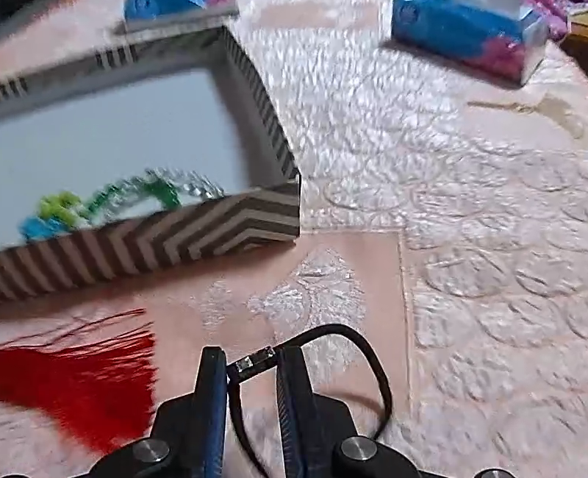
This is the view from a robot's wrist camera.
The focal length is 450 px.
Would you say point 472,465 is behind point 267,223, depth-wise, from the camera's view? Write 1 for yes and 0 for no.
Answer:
0
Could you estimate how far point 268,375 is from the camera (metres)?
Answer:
0.171
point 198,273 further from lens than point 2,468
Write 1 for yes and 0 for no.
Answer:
1
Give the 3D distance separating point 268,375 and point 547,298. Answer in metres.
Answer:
0.135
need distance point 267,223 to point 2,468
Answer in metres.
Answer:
0.159
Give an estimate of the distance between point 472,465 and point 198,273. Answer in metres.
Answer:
0.145
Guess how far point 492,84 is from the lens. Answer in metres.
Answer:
0.341
